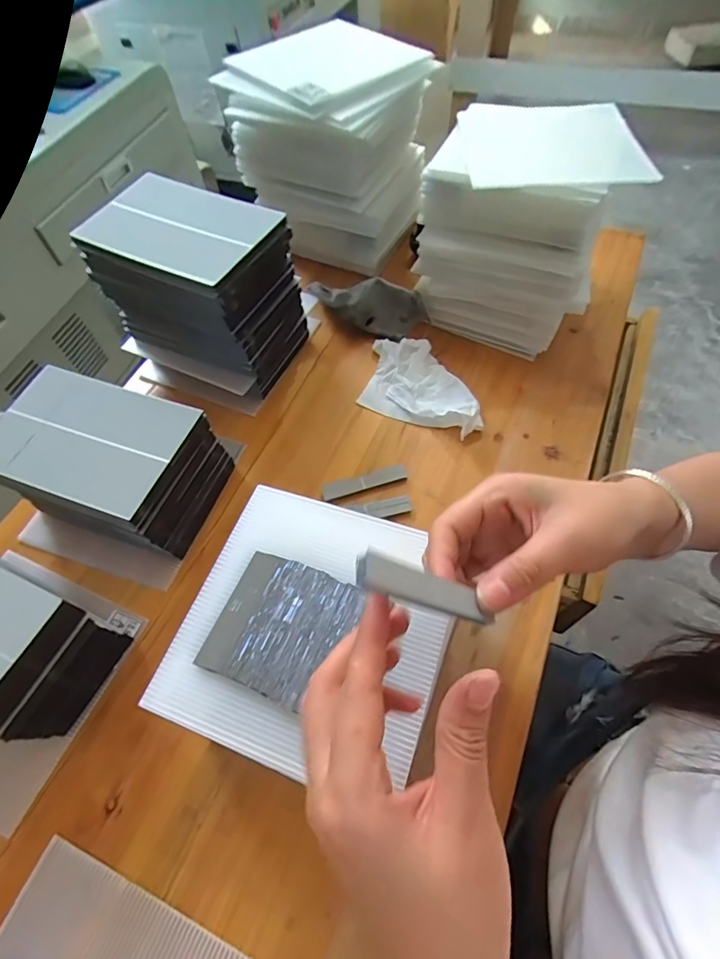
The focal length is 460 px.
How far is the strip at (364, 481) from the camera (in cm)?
44.4
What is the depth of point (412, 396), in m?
0.479
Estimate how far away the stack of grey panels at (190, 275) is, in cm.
47.9
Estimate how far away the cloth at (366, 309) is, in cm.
54.4
